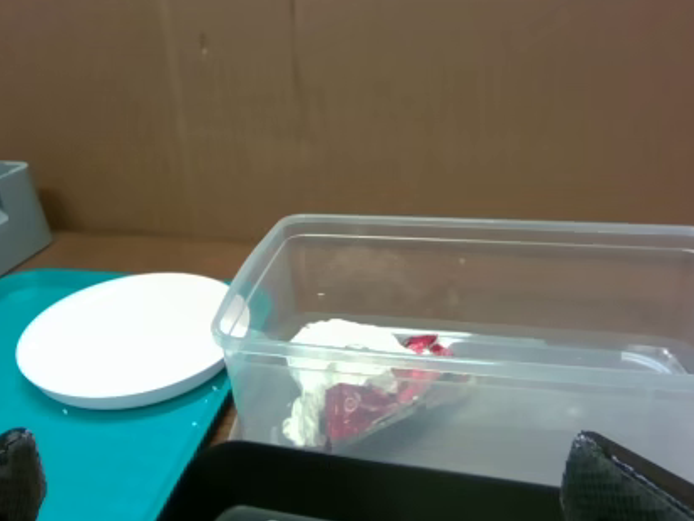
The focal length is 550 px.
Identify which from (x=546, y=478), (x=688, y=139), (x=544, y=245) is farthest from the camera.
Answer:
(x=688, y=139)

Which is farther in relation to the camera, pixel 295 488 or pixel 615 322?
pixel 615 322

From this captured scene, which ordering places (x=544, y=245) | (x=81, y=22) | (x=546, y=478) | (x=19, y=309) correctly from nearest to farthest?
(x=546, y=478) → (x=544, y=245) → (x=19, y=309) → (x=81, y=22)

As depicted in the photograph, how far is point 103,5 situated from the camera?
0.569m

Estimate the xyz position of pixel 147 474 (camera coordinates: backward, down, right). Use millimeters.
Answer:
(-327, 132, -123)

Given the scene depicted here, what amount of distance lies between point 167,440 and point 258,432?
0.258 ft

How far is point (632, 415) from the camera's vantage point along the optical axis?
26.6cm

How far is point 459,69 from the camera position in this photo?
0.545m

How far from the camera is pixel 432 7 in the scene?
0.523 meters

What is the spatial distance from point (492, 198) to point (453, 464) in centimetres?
36.5

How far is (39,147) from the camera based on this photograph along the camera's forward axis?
66.2 centimetres

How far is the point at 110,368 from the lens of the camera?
1.360 feet

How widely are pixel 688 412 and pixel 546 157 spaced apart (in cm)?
35.6

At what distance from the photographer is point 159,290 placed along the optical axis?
504 millimetres

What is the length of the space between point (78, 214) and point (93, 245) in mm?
61

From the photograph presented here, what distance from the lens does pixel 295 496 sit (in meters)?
0.299

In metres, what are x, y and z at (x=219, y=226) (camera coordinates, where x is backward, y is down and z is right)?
(-0.668, -0.042, -0.159)

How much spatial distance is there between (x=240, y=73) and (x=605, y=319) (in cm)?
42.3

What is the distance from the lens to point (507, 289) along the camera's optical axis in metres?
0.441

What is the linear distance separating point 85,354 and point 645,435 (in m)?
0.386

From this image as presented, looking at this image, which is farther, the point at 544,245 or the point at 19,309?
the point at 19,309

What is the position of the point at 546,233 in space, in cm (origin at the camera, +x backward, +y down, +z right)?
(-41.4, -2.0, 14.5)

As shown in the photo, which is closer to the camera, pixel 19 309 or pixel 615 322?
pixel 615 322
